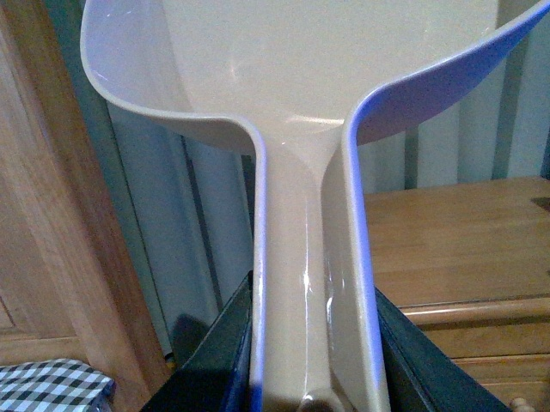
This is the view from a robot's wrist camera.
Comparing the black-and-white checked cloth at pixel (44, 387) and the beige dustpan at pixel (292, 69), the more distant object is the black-and-white checked cloth.
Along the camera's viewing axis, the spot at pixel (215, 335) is 7.2 centimetres out.
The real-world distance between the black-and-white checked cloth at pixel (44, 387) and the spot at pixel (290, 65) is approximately 40.9 centimetres.
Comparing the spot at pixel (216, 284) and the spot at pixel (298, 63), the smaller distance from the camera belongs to the spot at pixel (298, 63).
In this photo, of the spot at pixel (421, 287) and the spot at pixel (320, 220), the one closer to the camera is the spot at pixel (320, 220).
